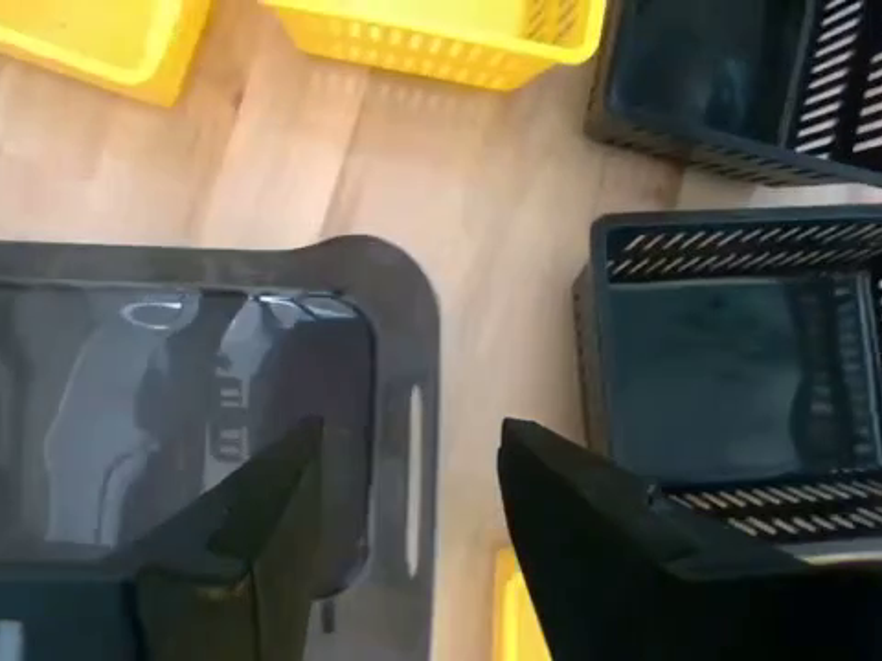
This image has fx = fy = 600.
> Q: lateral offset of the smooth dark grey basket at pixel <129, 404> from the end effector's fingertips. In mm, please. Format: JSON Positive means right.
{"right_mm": -103}
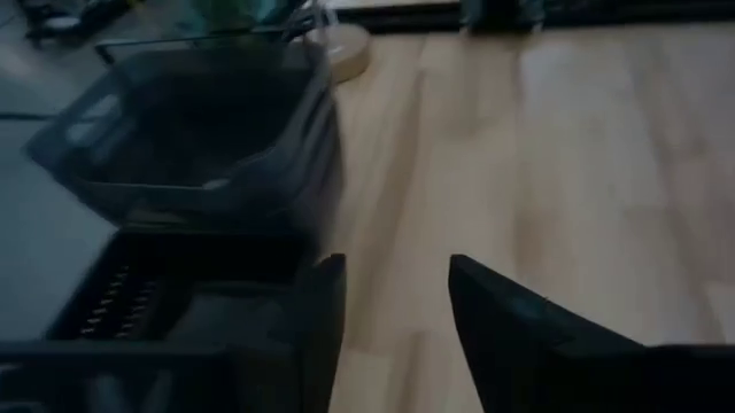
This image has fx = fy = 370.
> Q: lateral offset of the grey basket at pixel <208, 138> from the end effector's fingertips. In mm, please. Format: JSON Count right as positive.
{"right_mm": -193}
